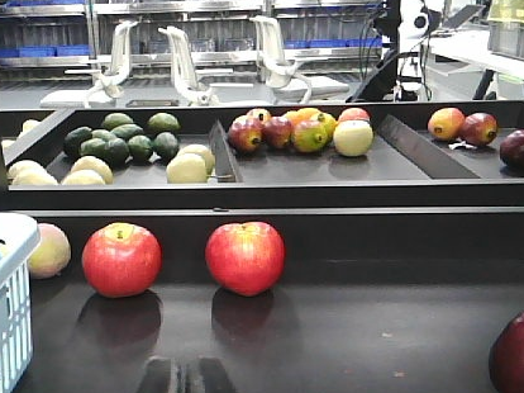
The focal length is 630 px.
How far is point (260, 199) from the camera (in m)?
0.971
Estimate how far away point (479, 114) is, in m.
1.422
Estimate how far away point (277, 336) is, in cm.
69.4
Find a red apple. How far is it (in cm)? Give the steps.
Pixel: (122, 257)
Edge pixels: (82, 259), (161, 259)
Size in pixels = 161 - 82 = 79 px
True size ~ 9.7 cm
Distance = focal length * true size / size in pixels = 630 * 9.7 / 79 = 77.4 cm
